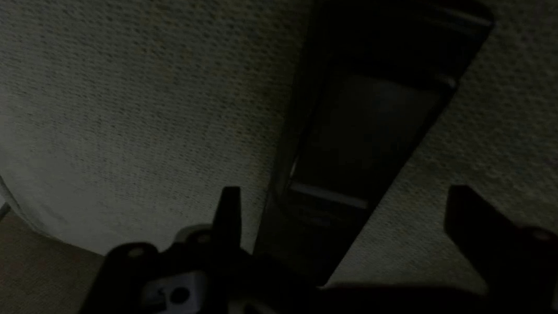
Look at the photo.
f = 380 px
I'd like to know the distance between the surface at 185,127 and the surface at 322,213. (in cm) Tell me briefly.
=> Estimated: 7.6 centimetres.
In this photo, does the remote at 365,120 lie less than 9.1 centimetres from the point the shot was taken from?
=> no
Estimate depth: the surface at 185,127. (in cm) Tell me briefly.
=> I'd estimate 18.2 centimetres.
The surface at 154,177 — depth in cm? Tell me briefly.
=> 22.3 centimetres or so.
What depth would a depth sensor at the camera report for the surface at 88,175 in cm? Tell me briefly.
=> About 24.3 centimetres.
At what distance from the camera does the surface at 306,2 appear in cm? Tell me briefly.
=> It's 12.3 centimetres away.
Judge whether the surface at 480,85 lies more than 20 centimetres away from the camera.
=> no
